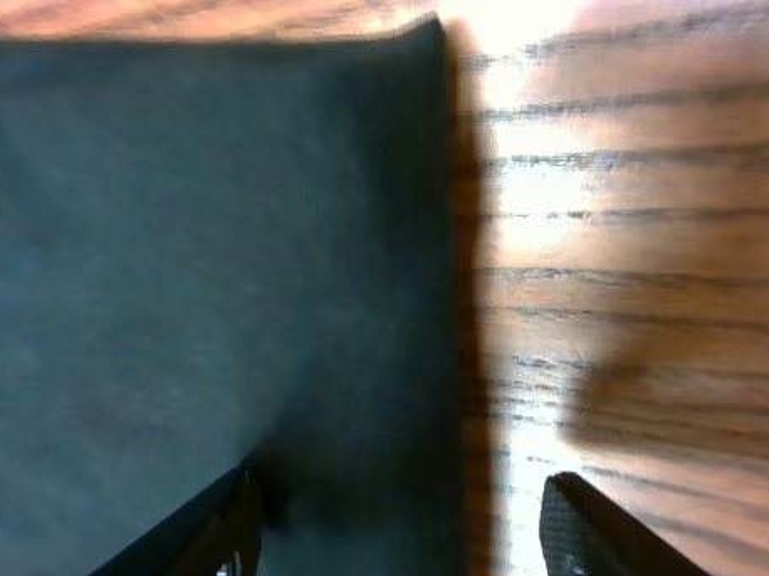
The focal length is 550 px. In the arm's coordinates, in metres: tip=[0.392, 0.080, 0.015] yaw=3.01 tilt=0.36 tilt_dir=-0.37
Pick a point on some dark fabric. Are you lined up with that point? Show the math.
Dark fabric: at (160, 244)
Going straight down, the gripper lands at: (423, 455)
Gap right in the image ≈ -0.058 m
Gap up in the image ≈ 0.038 m
Image right, in the arm's axes = (cos(yaw), sin(yaw)) = (cos(3.01), sin(3.01)) = (-0.991, 0.131)
Image up, in the arm's axes = (-sin(yaw), cos(yaw)) = (-0.131, -0.991)
Move = gap right × image right + gap up × image up = -0.058 × (-0.991, 0.131) + 0.038 × (-0.131, -0.991) = (0.053, -0.045) m
New position = tip + move = (0.392, 0.080) + (0.053, -0.045) = (0.445, 0.035) m
Length of the move = √(0.053² + (-0.045)²) = 0.070 m
Lined up (within 0.02 m)? 0.070 ≥ 0.02, so no
